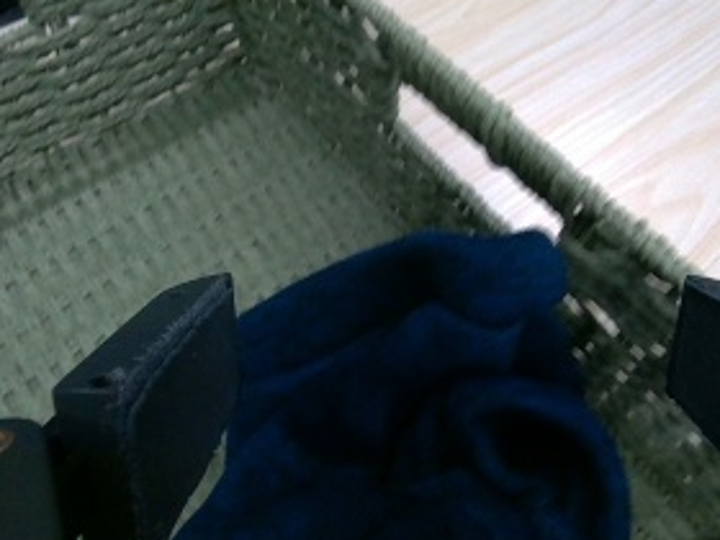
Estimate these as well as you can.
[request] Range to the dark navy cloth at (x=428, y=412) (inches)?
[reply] Maybe 5.9 in.
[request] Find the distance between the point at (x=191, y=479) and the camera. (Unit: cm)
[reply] Maybe 8.1 cm.
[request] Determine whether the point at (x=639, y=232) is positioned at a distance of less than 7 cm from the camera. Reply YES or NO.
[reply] NO
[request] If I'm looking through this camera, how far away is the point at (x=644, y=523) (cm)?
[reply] The point at (x=644, y=523) sits about 20.3 cm away.
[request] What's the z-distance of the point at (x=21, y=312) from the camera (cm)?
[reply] Roughly 26.8 cm.
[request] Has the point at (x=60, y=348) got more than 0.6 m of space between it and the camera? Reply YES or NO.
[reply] NO
